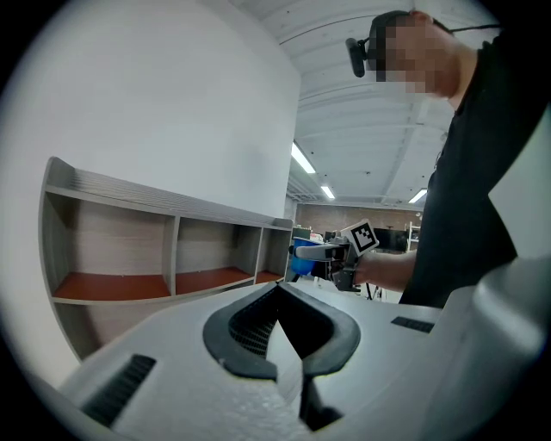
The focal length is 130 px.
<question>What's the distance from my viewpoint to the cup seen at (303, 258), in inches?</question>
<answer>Estimated at 10 in.</answer>
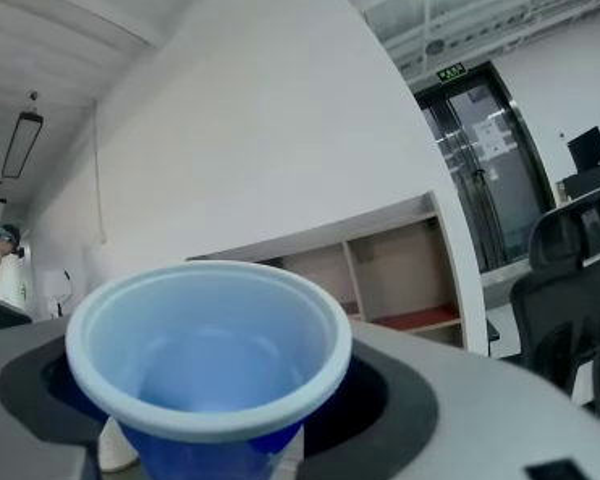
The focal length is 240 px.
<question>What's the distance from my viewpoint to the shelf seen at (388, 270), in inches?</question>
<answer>Estimated at 32 in.</answer>
